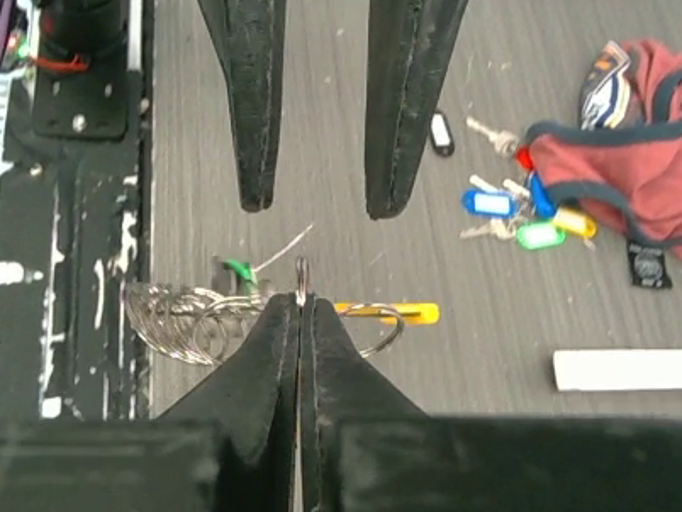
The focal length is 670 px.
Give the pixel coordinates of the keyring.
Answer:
[491,204]

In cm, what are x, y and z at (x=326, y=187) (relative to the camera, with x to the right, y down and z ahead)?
(-1.2, -5.7, 54.7)

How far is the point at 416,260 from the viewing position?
544mm

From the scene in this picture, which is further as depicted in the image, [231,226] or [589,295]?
[589,295]

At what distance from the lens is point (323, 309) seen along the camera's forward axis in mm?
134

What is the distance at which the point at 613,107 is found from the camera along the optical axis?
62.2 centimetres

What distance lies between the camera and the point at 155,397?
45.6cm

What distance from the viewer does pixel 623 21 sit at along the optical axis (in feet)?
2.333

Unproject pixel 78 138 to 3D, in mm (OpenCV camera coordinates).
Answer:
(-202, -91, 501)

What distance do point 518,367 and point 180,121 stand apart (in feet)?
1.096

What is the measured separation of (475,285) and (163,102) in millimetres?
296

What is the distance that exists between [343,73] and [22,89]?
26.8 cm

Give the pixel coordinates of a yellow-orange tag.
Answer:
(389, 312)

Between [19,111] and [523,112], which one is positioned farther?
[523,112]

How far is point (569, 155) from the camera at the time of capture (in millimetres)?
583

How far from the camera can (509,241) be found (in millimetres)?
574

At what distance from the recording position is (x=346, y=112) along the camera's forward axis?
57.8 cm

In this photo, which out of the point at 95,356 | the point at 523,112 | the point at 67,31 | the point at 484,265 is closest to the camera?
the point at 95,356

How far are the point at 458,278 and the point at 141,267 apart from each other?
9.87 inches
